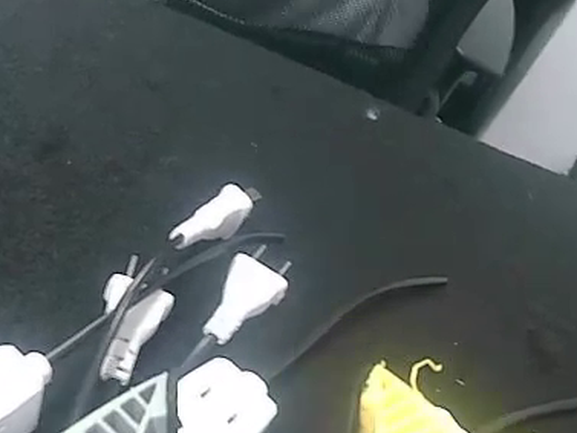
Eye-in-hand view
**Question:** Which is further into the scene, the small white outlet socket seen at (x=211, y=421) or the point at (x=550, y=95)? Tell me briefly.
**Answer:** the point at (x=550, y=95)

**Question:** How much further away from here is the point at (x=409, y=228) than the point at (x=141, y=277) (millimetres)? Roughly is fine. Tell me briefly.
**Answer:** Around 97 mm, I think.

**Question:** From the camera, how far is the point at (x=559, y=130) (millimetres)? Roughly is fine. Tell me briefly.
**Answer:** Close to 1375 mm.

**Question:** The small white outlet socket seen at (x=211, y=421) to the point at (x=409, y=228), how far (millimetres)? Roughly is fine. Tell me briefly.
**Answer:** Roughly 173 mm.

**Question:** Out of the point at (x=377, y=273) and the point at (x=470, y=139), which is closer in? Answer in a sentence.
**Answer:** The point at (x=377, y=273) is closer to the camera.

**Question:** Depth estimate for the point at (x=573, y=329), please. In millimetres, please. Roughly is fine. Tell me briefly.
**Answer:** Roughly 338 mm from the viewpoint.

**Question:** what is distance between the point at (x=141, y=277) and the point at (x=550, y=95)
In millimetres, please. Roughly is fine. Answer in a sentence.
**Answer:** My estimate is 1252 mm.

